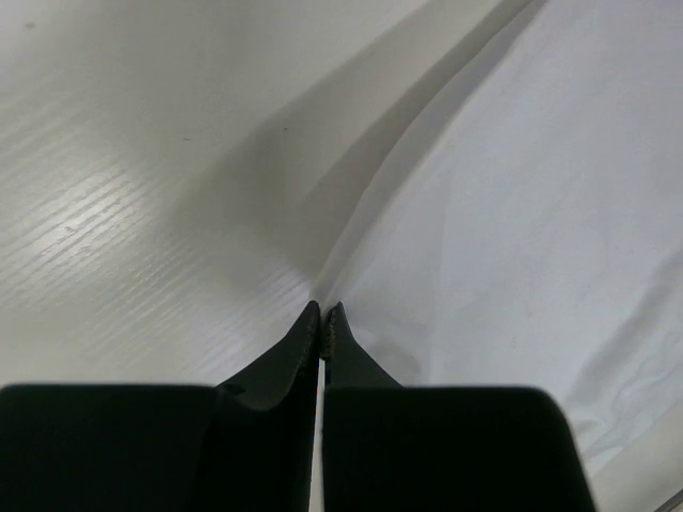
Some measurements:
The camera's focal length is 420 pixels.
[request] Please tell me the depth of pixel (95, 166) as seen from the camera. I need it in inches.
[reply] About 5.9 in.
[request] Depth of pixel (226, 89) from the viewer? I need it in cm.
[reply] About 15.3 cm.
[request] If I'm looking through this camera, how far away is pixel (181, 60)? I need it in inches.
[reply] About 5.7 in.
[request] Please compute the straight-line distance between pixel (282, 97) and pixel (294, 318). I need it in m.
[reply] About 0.098 m.
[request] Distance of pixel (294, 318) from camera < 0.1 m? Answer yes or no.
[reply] No.
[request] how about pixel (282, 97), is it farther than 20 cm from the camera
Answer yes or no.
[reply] No.
